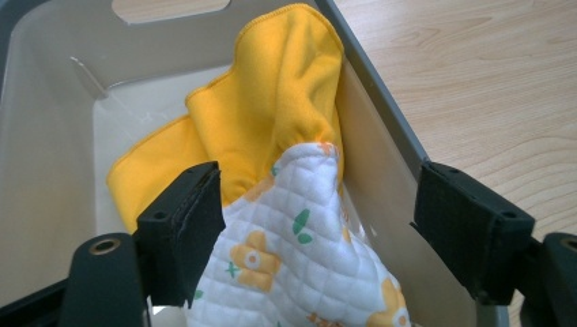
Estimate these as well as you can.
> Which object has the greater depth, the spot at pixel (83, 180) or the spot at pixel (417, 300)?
The spot at pixel (83, 180)
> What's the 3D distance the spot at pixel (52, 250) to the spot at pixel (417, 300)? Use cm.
~19.1 cm
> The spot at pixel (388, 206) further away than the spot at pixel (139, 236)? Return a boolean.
True
